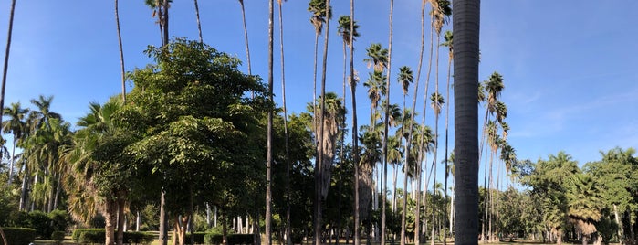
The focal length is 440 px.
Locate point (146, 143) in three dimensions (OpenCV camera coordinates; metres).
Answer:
(-5.51, 0.66, 13.94)

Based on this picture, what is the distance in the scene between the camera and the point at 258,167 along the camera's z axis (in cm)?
1722

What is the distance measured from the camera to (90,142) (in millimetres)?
17922

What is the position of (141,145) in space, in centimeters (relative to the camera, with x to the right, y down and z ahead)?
(-563, 74, 1388)

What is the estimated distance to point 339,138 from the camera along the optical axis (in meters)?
46.1

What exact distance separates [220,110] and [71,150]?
935 centimetres

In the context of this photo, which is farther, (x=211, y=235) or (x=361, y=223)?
(x=361, y=223)

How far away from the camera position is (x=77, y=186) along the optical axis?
2047cm

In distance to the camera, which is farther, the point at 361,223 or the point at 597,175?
the point at 597,175

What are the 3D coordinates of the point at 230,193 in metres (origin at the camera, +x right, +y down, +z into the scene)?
(-3.49, 2.79, 17.19)

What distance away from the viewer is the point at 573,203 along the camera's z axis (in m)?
56.1

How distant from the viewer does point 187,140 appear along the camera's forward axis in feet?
46.1

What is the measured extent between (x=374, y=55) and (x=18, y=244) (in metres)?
30.9

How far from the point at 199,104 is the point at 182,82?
1.40 meters

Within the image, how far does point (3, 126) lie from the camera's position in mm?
52906

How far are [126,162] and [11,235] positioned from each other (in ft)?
54.2

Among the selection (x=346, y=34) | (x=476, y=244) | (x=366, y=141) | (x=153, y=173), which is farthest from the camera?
(x=366, y=141)

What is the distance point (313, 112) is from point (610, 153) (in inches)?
1901

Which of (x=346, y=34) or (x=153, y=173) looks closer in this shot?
(x=153, y=173)

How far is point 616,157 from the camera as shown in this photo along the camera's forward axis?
62969mm

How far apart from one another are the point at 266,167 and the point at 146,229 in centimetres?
6765

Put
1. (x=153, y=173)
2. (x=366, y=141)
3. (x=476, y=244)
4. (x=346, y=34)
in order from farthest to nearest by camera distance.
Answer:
(x=366, y=141)
(x=346, y=34)
(x=153, y=173)
(x=476, y=244)

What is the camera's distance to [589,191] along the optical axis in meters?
56.1
